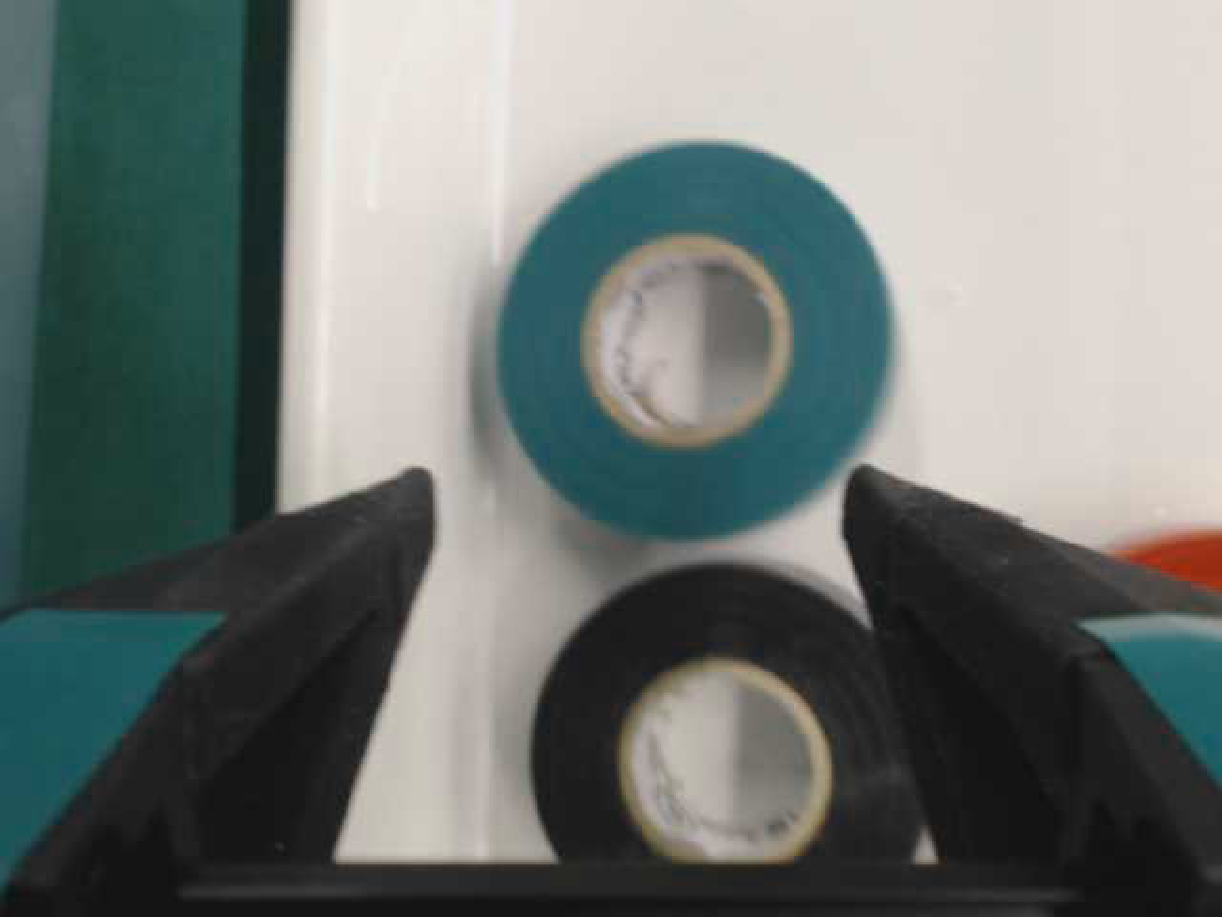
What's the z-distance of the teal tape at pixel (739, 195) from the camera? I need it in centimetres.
20.4 cm
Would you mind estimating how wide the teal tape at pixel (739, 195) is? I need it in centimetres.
6.7 cm
